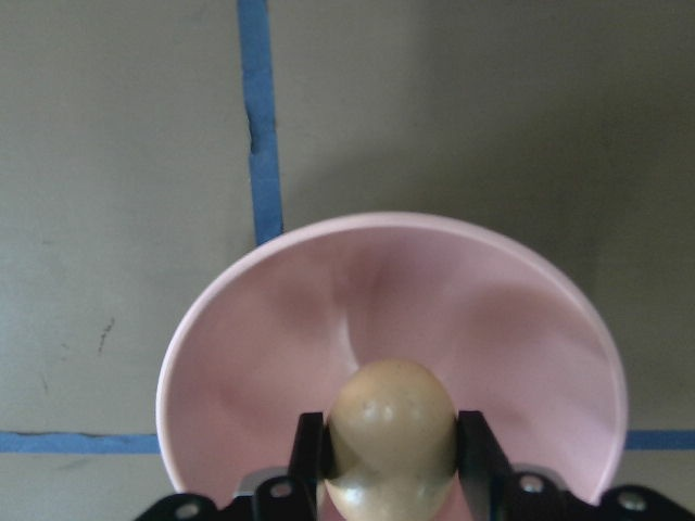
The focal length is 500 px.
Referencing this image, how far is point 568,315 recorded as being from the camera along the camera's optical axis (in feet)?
0.453

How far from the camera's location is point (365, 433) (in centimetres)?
14.2

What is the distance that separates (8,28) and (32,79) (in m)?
0.017

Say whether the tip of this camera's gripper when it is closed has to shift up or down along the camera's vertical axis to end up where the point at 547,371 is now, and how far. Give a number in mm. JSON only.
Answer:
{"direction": "up", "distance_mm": 22}

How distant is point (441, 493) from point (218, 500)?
73 mm

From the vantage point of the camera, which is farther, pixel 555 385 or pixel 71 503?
pixel 71 503

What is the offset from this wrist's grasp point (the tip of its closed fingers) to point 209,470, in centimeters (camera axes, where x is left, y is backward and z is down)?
(5.9, -0.4, 1.1)

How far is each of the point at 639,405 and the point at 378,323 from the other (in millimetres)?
113

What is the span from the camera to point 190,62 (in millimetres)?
167

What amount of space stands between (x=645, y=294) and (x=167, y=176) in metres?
0.181

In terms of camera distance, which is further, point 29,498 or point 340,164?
point 29,498

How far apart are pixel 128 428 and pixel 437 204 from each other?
0.525ft

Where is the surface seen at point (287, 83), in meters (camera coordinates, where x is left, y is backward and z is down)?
(0.022, -0.168, -0.059)

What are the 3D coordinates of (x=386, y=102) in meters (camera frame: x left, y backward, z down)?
(-0.011, -0.169, -0.053)

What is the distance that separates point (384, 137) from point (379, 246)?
0.124 feet

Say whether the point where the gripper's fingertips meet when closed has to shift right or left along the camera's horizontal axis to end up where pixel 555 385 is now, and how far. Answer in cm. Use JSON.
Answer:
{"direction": "right", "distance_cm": 5.3}

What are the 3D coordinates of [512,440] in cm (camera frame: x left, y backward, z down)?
(-5.6, -17.7, 6.4)

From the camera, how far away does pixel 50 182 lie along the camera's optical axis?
0.597 feet

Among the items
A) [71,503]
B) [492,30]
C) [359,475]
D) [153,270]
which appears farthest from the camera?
[71,503]

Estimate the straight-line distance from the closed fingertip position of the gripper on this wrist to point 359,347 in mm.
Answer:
41

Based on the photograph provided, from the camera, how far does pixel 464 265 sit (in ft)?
0.537

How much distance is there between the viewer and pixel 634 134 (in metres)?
0.170

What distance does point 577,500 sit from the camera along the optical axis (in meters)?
0.112

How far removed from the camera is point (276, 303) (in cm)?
17.6

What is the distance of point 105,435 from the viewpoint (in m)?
0.216

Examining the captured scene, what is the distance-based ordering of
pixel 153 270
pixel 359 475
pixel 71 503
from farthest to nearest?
pixel 71 503 > pixel 153 270 > pixel 359 475
